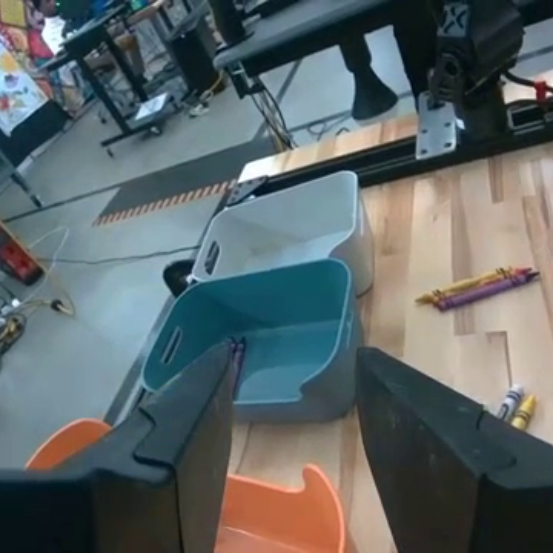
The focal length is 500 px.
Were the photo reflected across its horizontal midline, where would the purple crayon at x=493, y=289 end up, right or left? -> Right.
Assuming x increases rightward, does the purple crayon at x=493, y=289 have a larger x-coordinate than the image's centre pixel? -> Yes.
